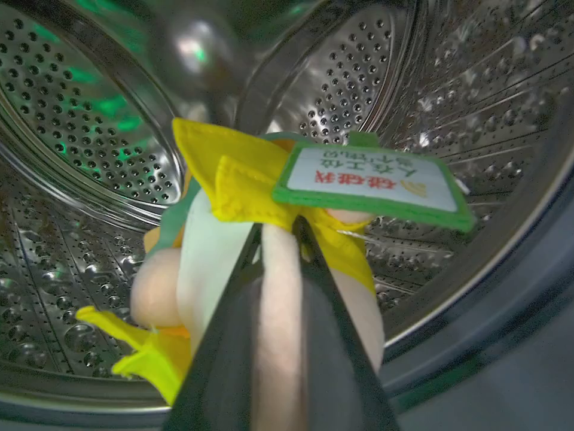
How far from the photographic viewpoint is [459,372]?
13.1cm

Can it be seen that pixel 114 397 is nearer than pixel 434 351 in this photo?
No

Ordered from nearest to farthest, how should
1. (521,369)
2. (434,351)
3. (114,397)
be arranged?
(521,369)
(434,351)
(114,397)

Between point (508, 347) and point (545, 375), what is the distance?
0.015 metres

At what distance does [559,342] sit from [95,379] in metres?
0.233

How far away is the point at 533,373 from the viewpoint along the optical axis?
10.5cm

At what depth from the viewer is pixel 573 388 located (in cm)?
9.3

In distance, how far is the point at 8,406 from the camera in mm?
141

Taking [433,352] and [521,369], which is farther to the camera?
[433,352]

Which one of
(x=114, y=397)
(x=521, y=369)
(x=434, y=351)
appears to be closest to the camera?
(x=521, y=369)

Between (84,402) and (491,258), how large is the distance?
0.743 ft

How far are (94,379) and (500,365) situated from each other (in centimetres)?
21.5

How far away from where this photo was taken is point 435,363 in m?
0.139

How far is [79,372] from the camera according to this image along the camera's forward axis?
17.5cm

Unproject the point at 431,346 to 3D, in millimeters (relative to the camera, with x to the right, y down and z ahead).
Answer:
(71, 65, 144)

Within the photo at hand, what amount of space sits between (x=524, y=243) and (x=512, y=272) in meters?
0.013

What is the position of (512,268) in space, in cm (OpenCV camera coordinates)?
(9.6, 2.3, 12.1)

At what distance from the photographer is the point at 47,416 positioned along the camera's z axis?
5.83 inches

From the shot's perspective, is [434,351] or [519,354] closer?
[519,354]

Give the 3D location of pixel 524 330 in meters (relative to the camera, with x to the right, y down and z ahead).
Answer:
(0.094, 0.046, 0.113)

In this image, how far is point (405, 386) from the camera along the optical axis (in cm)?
14.6

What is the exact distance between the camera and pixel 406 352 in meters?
0.152

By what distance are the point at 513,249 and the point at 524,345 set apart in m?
0.038
